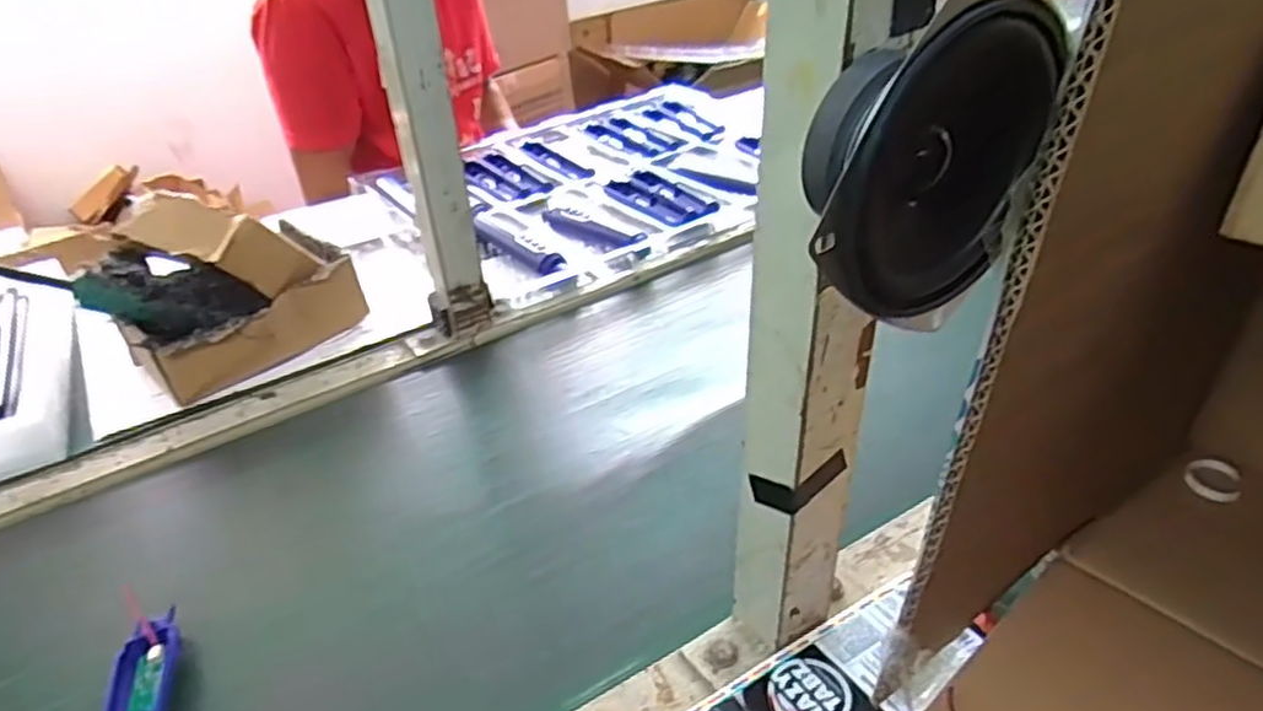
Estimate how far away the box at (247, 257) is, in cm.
79.1
